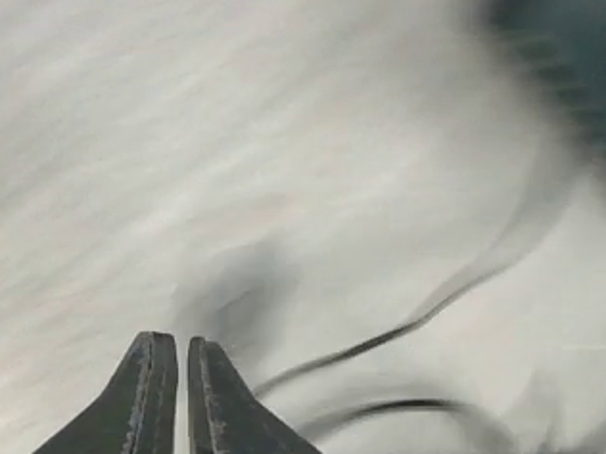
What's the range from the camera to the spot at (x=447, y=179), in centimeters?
32.5 centimeters
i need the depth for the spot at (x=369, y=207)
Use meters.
0.309 meters
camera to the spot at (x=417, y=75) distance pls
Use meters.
0.304 meters
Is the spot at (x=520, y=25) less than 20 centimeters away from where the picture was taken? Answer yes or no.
No
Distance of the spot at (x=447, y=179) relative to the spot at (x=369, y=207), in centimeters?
3.9 centimeters
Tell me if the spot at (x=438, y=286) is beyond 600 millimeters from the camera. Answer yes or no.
No
